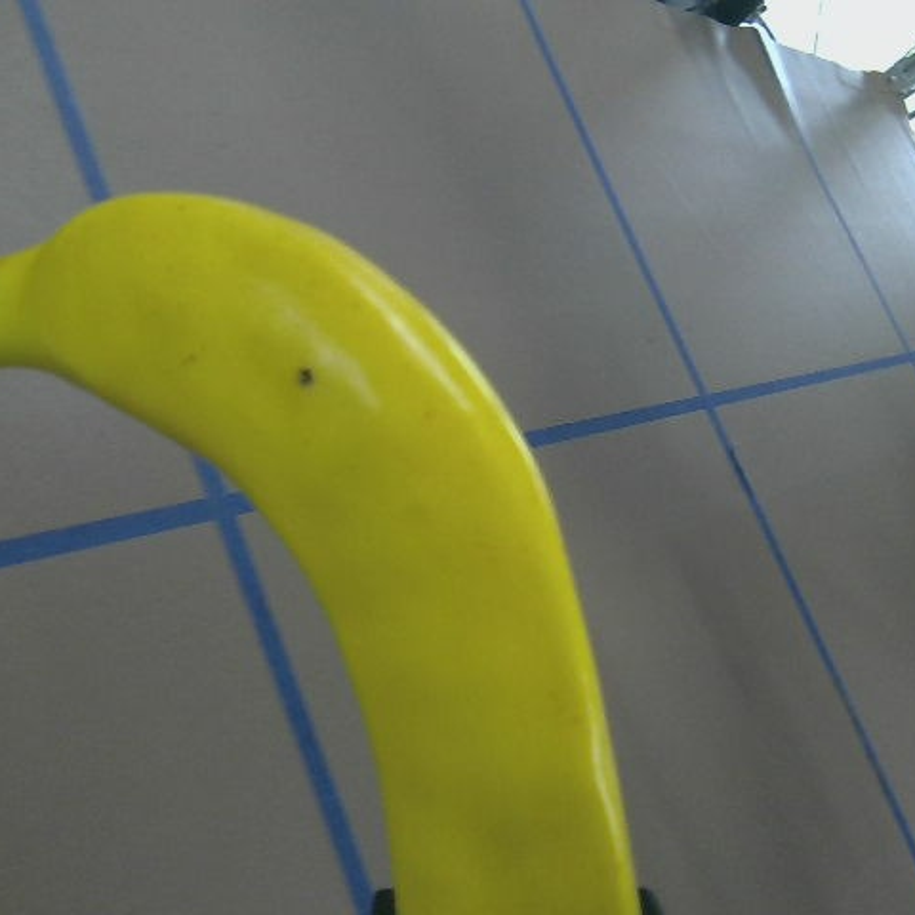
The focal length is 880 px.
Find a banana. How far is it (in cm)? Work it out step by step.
Position in the image: (225, 323)
Opposite edges: (53, 238), (626, 830)
Apparent size = sqrt((626 - 53)^2 + (830 - 238)^2) = 824 px
Actual size: about 12.2 cm
Distance from the camera = focal length * actual size / apparent size = 880 * 12.2 / 824 = 13.0 cm
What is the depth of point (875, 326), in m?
0.882
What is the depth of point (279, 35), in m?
0.512
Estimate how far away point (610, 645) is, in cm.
49.1
